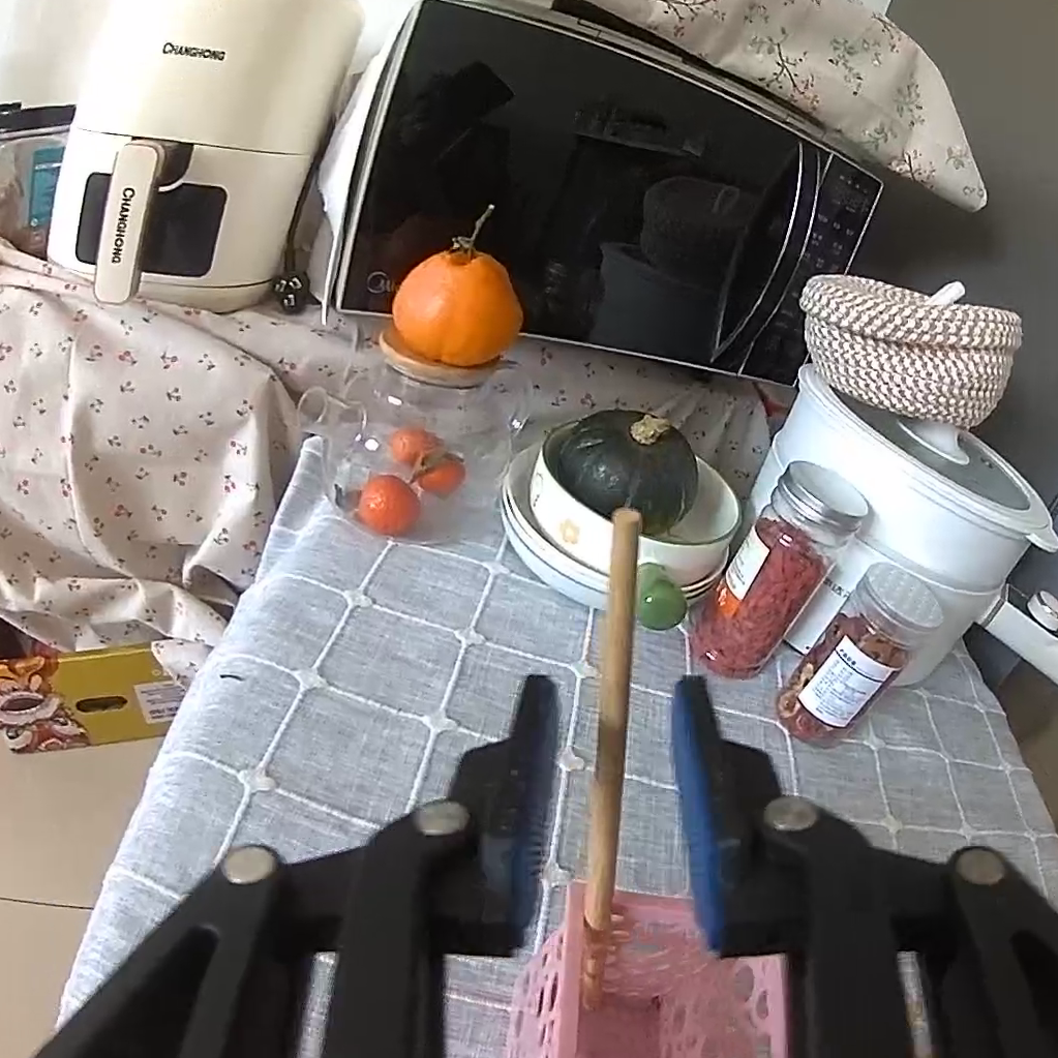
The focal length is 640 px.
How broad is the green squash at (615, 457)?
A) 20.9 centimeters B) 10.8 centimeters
B)
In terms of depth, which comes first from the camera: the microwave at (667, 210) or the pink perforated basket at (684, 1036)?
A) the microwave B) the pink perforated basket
B)
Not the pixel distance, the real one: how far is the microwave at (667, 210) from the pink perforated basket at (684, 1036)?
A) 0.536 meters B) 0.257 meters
A)
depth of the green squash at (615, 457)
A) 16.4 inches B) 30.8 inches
A)
